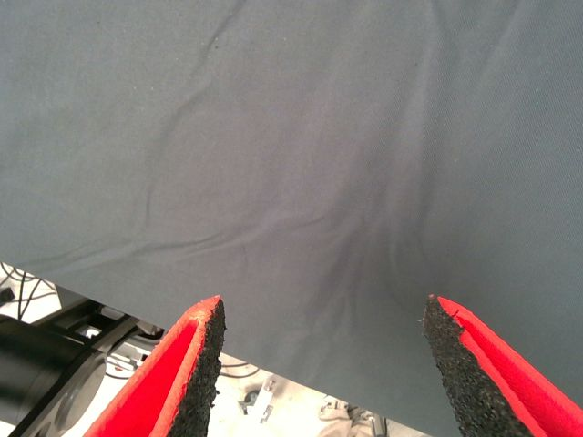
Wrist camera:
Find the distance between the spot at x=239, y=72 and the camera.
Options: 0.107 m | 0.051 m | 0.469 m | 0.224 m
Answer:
0.224 m
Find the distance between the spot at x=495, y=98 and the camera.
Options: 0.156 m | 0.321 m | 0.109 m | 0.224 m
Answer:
0.224 m
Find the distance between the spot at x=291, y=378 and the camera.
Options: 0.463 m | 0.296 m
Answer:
0.296 m
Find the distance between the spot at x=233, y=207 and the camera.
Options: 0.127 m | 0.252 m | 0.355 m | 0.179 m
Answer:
0.252 m
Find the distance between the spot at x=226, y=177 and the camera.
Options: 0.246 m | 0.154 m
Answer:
0.246 m
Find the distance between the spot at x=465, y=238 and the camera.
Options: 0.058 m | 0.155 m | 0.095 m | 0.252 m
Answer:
0.252 m
